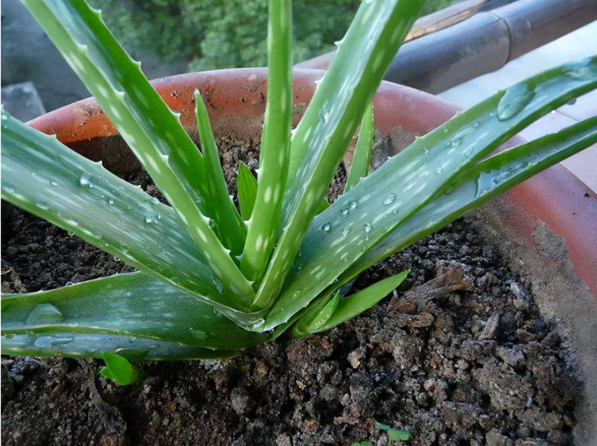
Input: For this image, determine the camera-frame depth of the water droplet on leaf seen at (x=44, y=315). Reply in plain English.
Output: Looks like 16.0 in.
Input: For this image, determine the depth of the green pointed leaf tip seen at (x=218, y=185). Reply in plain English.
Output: Looks like 16.5 in.
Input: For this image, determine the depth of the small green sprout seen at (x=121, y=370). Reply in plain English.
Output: Looks like 16.3 in.
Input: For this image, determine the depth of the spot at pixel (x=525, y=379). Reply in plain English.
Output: Looks like 18.2 in.
